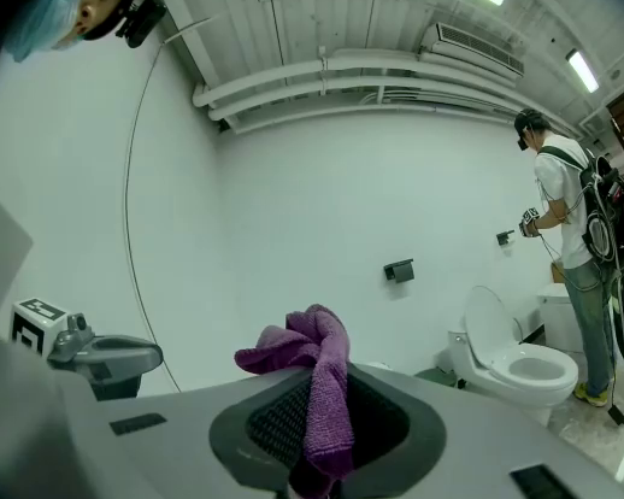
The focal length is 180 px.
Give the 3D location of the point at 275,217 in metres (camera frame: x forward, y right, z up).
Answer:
(1.305, -0.263, 0.230)

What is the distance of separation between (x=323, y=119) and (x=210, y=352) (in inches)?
75.57

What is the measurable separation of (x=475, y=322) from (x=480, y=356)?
0.627ft

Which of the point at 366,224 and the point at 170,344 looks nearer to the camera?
the point at 170,344

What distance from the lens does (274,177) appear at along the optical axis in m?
1.38

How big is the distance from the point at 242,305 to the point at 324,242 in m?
0.71

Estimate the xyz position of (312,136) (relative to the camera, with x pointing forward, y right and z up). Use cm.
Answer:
(145.4, -0.9, 96.1)

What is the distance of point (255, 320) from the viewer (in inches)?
45.78

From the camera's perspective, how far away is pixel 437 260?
1141mm

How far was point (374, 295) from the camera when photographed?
112.9 cm

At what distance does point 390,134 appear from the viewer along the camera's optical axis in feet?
4.65

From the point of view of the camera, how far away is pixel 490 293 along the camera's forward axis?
2.535 feet

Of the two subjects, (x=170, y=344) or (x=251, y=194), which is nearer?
(x=170, y=344)

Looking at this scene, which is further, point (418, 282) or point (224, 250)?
point (224, 250)

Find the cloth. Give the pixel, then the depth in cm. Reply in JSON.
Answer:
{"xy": [318, 375], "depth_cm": 8.0}

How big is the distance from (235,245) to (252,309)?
470 mm

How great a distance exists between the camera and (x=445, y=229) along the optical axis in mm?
1188

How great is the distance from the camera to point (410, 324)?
1059 mm
